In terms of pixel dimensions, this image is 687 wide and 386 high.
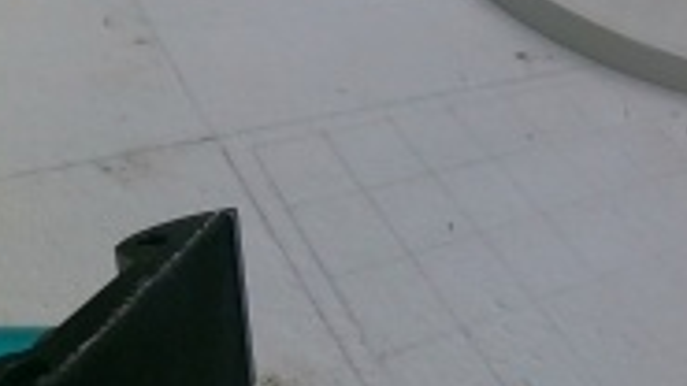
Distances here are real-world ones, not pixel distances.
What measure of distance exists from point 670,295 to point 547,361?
4.3 centimetres

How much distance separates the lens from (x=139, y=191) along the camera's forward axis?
0.199 m

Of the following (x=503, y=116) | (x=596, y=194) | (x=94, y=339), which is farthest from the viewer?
(x=503, y=116)

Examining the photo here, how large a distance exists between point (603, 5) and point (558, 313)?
141 millimetres

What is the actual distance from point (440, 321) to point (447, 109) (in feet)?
0.273

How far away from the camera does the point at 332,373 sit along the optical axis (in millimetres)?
163

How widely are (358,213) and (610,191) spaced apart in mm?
73

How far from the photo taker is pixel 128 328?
0.256ft

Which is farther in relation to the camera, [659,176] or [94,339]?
[659,176]

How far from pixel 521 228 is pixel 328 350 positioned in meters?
0.063

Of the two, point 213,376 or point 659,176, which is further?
point 659,176

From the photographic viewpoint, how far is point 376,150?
22.1 cm

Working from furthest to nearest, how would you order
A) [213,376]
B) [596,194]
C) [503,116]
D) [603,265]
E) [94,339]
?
[503,116], [596,194], [603,265], [213,376], [94,339]

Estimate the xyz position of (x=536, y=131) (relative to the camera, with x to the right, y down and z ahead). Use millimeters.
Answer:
(58, -18, 235)

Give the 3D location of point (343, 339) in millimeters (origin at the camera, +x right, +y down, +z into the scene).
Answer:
(1, 31, 170)

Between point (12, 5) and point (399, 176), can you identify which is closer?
point (399, 176)

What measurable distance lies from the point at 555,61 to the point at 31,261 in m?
0.172

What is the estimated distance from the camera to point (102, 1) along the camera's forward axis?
263mm

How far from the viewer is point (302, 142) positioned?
0.219 meters

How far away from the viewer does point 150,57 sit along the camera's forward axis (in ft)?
0.796

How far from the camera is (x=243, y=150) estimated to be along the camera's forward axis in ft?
0.704

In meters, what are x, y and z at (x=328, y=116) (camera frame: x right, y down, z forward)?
(-0.003, -0.021, 0.230)

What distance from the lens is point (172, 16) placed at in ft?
0.855
